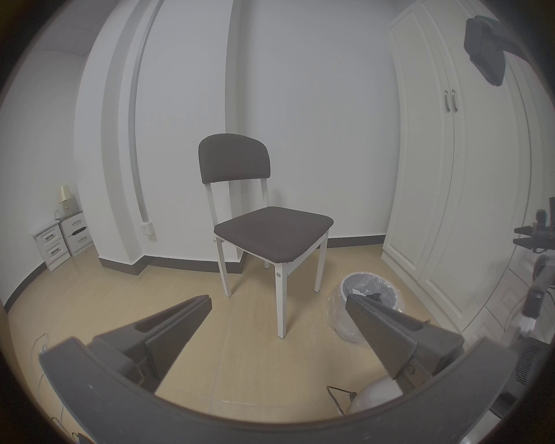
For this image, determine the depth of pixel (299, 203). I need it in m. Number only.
1.079
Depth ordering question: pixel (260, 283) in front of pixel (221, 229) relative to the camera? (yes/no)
No.
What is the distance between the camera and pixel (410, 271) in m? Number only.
0.698
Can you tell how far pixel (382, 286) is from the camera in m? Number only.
0.505
